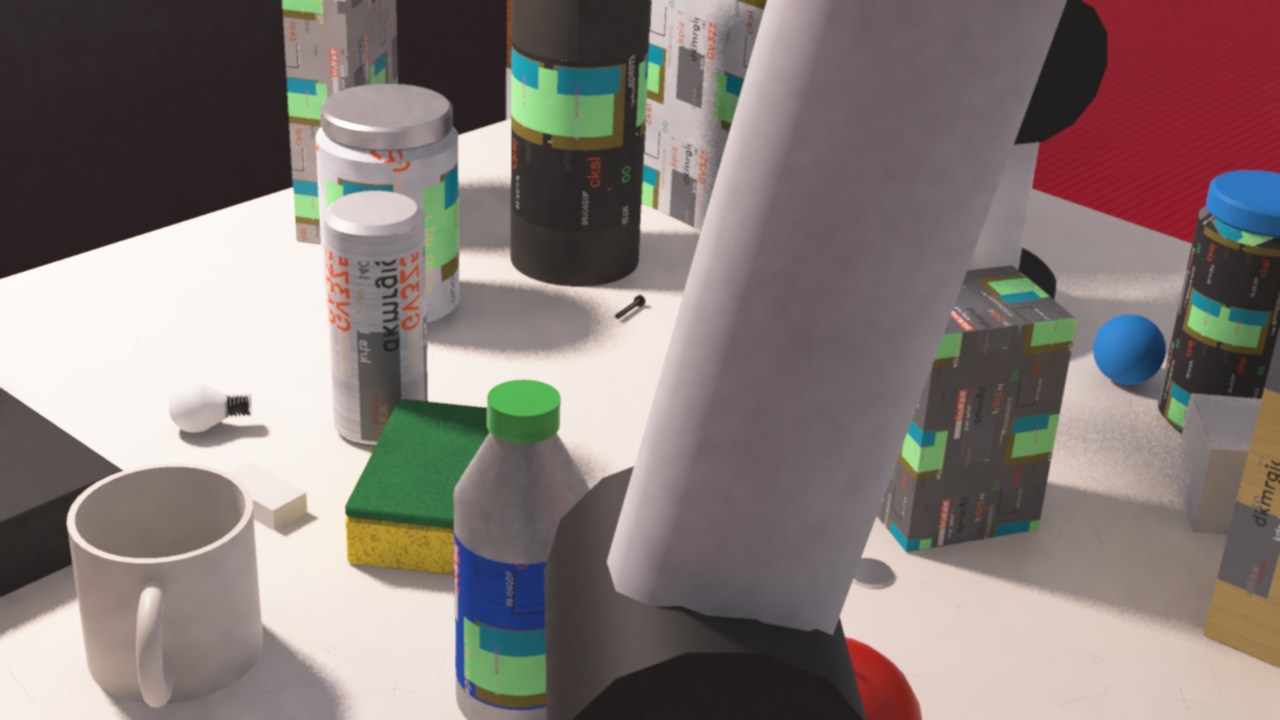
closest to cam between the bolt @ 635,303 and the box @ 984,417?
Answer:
the box
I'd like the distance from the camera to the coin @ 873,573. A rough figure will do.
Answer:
86 centimeters
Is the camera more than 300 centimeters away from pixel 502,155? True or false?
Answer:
false
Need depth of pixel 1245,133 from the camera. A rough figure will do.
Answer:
360 centimeters
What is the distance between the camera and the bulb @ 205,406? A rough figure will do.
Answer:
94 centimeters
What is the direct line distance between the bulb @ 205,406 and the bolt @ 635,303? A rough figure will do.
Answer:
29 centimeters
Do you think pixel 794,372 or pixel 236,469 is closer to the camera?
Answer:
pixel 794,372
